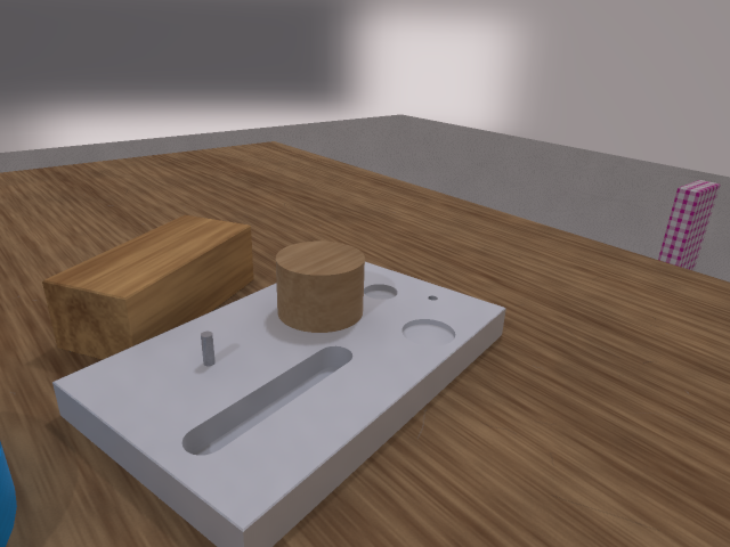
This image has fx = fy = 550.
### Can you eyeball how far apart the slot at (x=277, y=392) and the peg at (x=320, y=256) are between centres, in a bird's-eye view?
Around 3 inches

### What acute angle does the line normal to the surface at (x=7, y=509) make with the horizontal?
Around 0 deg

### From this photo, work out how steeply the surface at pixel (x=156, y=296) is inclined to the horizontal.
Around 90 deg

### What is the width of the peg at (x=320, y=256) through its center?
Around 2 inches

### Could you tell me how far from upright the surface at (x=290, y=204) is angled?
Around 90 deg

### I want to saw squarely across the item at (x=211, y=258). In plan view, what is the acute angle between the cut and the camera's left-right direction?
Around 19 deg

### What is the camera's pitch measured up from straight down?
Around 66 deg

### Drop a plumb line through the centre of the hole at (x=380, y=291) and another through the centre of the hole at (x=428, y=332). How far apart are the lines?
Around 2 inches

